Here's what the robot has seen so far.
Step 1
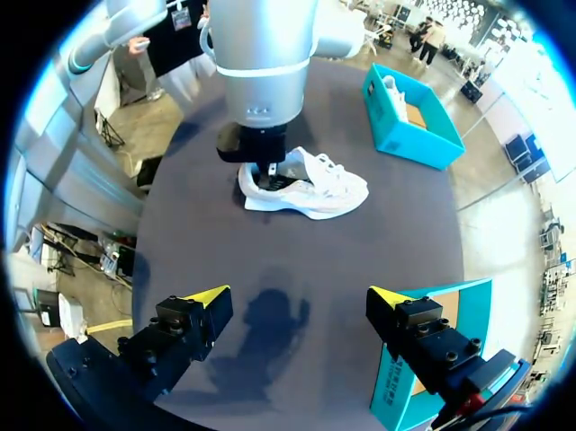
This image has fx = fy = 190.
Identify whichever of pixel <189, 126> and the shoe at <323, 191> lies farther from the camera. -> pixel <189, 126>
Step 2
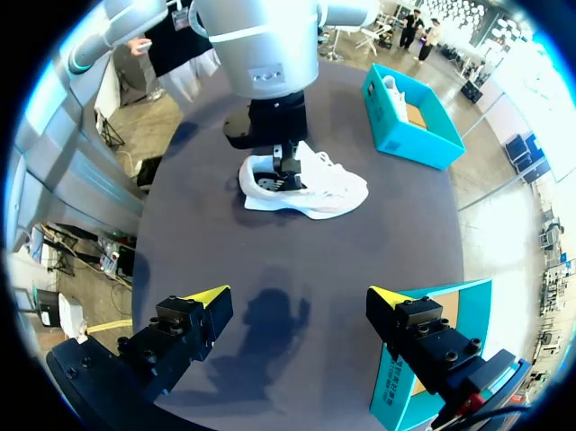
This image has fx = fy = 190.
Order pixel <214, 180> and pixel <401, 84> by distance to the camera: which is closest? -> pixel <214, 180>
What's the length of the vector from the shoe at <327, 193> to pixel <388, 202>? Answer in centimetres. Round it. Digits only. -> 21
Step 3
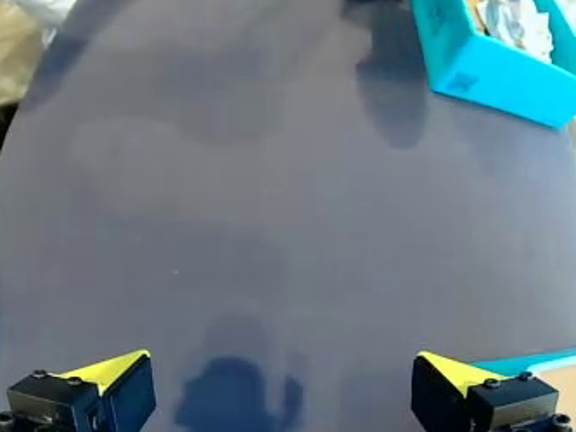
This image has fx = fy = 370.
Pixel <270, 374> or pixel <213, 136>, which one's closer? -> pixel <270, 374>
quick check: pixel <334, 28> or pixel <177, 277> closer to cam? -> pixel <177, 277>
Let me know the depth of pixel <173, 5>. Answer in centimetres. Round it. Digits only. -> 53
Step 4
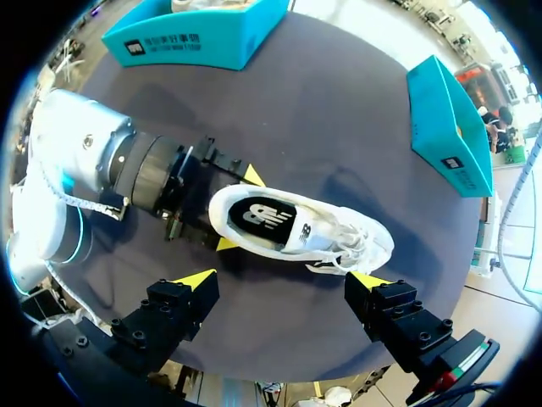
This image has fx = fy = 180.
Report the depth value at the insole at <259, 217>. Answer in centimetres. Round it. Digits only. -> 23
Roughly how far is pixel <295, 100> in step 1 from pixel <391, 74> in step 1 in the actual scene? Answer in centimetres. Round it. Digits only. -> 68
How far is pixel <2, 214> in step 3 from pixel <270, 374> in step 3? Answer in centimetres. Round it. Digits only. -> 41
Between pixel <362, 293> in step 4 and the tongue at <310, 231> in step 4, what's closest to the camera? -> pixel <362, 293> in step 4
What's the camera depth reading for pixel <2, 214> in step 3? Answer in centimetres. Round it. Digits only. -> 38
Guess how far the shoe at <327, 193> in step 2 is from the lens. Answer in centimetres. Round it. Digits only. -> 37
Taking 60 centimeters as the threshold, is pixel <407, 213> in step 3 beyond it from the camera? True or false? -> false
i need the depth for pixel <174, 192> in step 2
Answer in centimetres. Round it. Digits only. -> 41
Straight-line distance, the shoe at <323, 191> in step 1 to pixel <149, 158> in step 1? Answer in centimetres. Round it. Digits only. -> 114
